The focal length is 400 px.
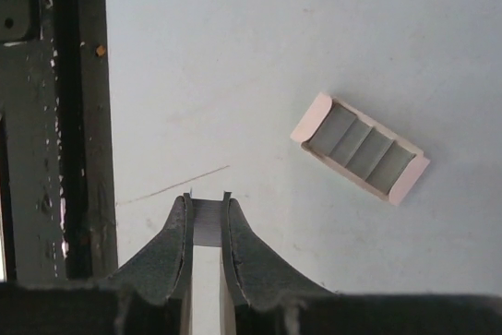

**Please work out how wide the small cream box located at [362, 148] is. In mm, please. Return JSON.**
{"estimate_mm": 33}

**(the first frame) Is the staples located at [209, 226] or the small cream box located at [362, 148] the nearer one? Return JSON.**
{"estimate": "staples"}

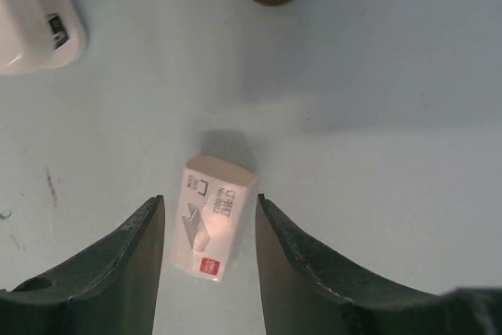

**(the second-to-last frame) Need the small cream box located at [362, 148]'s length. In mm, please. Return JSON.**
{"estimate_mm": 65}

